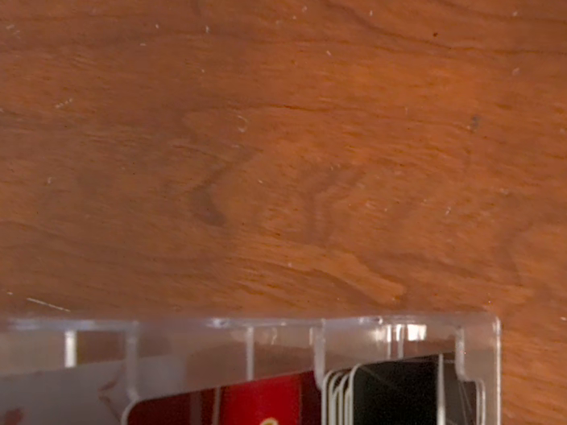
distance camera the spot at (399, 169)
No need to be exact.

161 mm, roughly.

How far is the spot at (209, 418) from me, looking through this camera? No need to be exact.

About 110 mm.

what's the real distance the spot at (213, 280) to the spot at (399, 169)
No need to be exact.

Best guess: 69 mm.

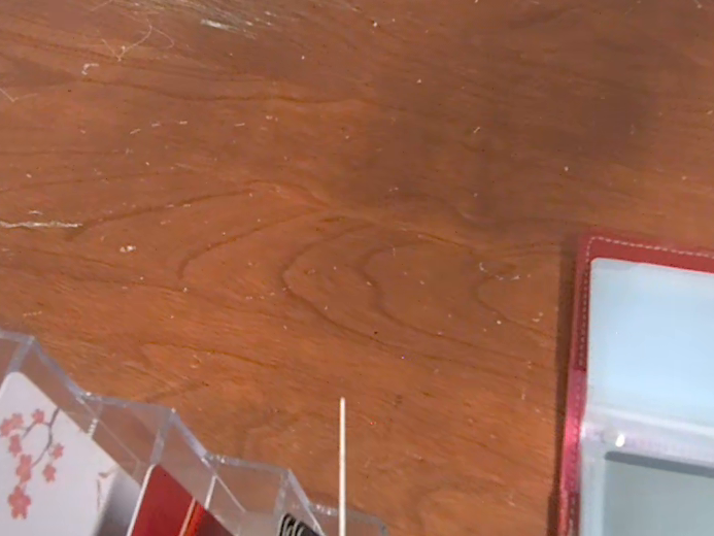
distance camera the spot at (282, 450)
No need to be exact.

227 mm, roughly.

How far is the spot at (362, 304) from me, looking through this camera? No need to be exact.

About 263 mm.

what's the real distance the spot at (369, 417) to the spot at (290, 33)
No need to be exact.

Best guess: 208 mm.

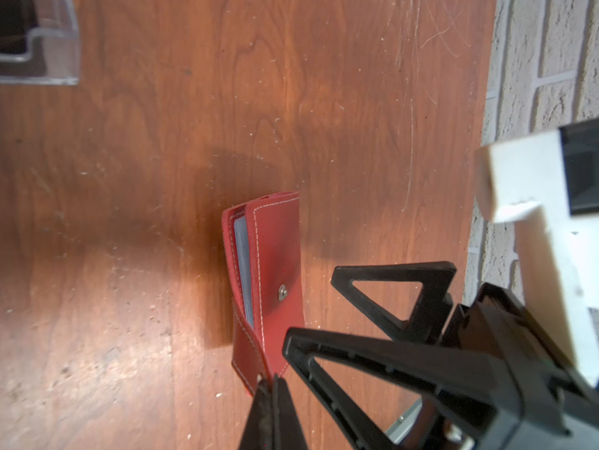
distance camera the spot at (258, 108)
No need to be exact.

178 mm, roughly.

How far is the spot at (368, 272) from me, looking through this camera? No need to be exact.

About 198 mm.

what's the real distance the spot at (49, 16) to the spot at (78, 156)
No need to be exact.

Best guess: 49 mm.

